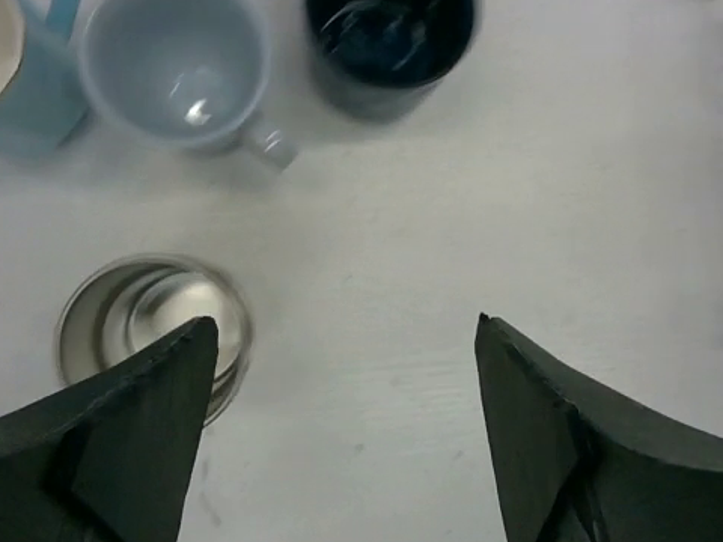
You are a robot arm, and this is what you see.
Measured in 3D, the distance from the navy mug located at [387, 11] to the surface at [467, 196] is 12.7cm.
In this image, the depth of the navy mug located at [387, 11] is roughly 36.2cm.
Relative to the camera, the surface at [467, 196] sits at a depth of 38.1cm.
